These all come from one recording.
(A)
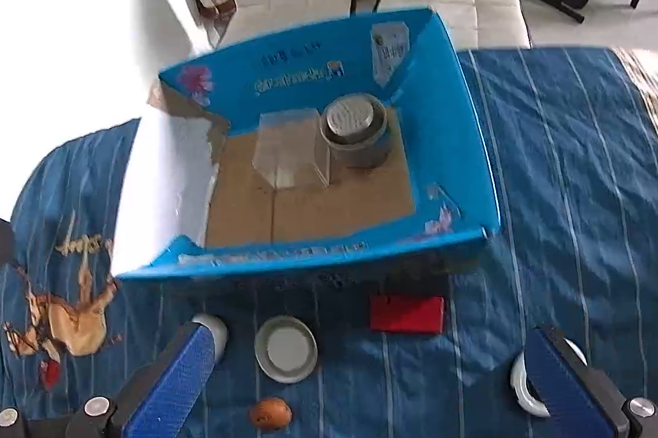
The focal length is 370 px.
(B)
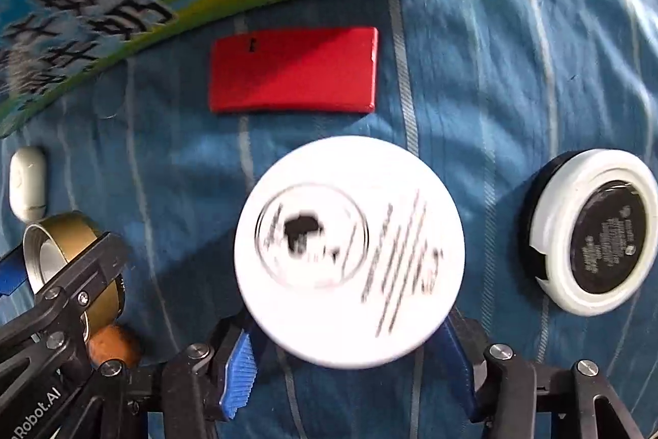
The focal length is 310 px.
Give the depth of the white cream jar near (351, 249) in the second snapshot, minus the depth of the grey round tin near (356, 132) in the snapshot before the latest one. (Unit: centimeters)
-27.0 cm

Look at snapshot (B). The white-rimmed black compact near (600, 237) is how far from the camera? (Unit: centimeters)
10.5 cm

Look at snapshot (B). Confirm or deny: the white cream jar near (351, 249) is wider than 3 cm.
yep

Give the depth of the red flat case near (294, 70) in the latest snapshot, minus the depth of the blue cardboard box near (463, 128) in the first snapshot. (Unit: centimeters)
-17.6 cm

